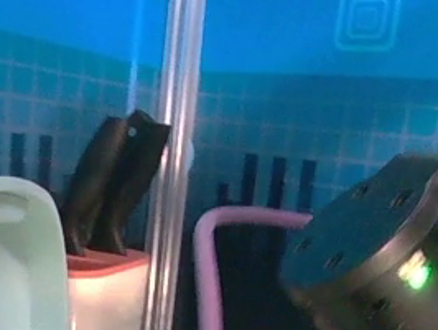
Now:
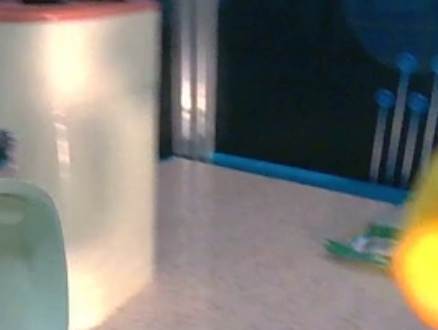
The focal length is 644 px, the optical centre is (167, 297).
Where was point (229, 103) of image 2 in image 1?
[187, 310]
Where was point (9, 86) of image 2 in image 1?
hidden
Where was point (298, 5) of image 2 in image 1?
[250, 242]
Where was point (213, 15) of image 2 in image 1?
[179, 239]
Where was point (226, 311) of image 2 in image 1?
out of view
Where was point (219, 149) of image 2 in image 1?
out of view
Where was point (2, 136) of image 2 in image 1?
out of view
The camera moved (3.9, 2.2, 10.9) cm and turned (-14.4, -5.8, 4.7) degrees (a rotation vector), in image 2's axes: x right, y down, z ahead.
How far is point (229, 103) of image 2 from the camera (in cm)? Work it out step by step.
Match in image 1: (187, 310)
Lens distortion: small
Corrected for the turn = (187, 310) rotated by (14.4, 5.8, -4.7) degrees = (249, 140)
Parallax in y = 140 − 103 = 37 px
Pixels from centre = 140 − 297 = -157 px
Depth = (focal length × move down − pixels from centre × move ahead) / parallax = (644 × 2.2 − (-157) × 10.9) / 37 = (1416.8 − (-1711.3)) / 37 = 3128.1 / 37 = 84.5 cm
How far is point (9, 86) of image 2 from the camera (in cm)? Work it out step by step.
Match in image 1: hidden, so can't triangulate
Depth ≈ 36.5 cm
